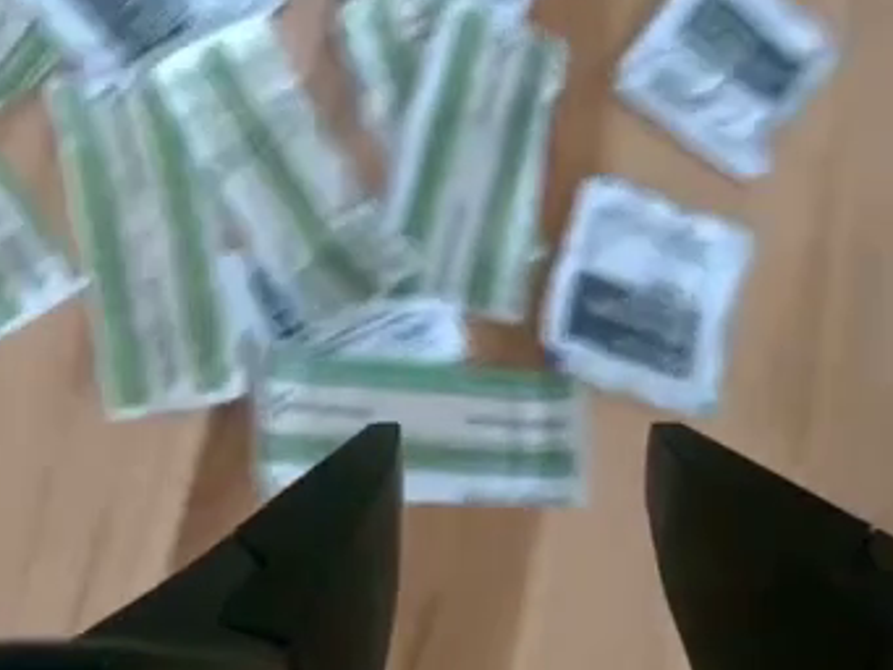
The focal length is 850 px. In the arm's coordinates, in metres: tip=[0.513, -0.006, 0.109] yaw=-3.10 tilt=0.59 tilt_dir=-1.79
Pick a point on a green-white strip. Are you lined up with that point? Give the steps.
Green-white strip: pixel (145, 215)
Spot straight below the gripper: (420, 470)
Error right in the image ≈ -0.071 m
Error up in the image ≈ 0.061 m
Image right, in the arm's axes = (cos(yaw), sin(yaw)) = (cos(-3.10), sin(-3.10)) = (-0.999, -0.042)
Image up, in the arm's axes = (-sin(yaw), cos(yaw)) = (0.042, -0.999)
Move = error right × image right + error up × image up = -0.071 × (-0.999, -0.042) + 0.061 × (0.042, -0.999) = (0.073, -0.058) m
Target = tip + move = (0.513, -0.006) + (0.073, -0.058) = (0.586, -0.064) m
Length of the move = √(0.073² + (-0.058)²) = 0.093 m
Lined up (within 0.02 m)? 0.093 ≥ 0.02, so no
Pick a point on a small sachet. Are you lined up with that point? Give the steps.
Small sachet: pixel (653, 268)
Spot straight below the gripper: (420, 470)
Error right in the image ≈ 0.063 m
Error up in the image ≈ 0.055 m
Image right, in the arm's axes = (cos(yaw), sin(yaw)) = (cos(-3.10), sin(-3.10)) = (-0.999, -0.042)
Image up, in the arm's axes = (-sin(yaw), cos(yaw)) = (0.042, -0.999)
Move = error right × image right + error up × image up = 0.063 × (-0.999, -0.042) + 0.055 × (0.042, -0.999) = (-0.061, -0.058) m
Target = tip + move = (0.513, -0.006) + (-0.061, -0.058) = (0.452, -0.064) m
Length of the move = √((-0.061)² + (-0.058)²) = 0.084 m
Lined up (within 0.02 m)? 0.084 ≥ 0.02, so no
